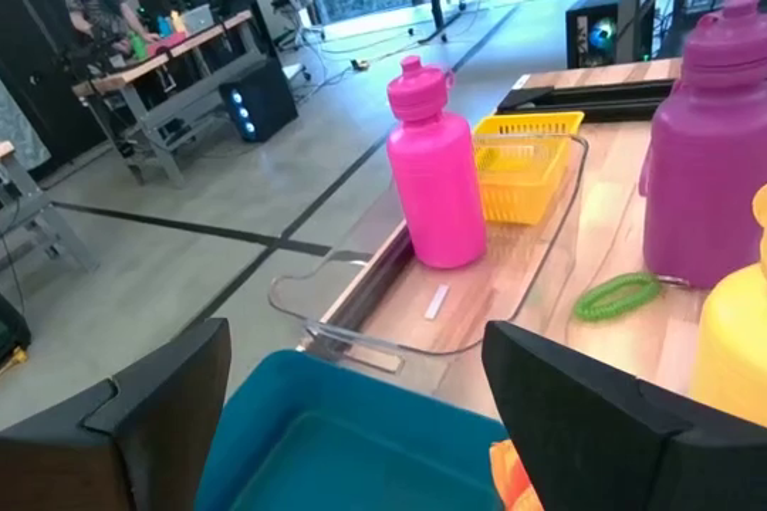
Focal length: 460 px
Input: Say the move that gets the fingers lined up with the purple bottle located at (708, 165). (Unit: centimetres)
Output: 23.6 centimetres to the right and 1.3 centimetres up, roughly.
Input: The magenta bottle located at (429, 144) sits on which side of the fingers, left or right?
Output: Looks like right.
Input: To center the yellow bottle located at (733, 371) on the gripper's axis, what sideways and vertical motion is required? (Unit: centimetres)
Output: The in-plane displacement from the gripper axis to the yellow bottle located at (733, 371) amounts to 14.9 centimetres to the right and 4.5 centimetres down.
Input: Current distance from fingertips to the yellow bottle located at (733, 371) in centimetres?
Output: Distance is 16.5 centimetres.
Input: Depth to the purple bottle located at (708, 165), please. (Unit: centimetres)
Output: Somewhere near 29.0 centimetres.
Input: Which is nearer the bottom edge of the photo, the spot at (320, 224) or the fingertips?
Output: The fingertips are nearer the bottom of the photo than the spot at (320, 224).
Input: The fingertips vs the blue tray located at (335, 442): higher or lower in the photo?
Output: In the photo, the fingertips appear higher than the blue tray located at (335, 442).
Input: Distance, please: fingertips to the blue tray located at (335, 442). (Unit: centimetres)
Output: Approximately 26.4 centimetres.
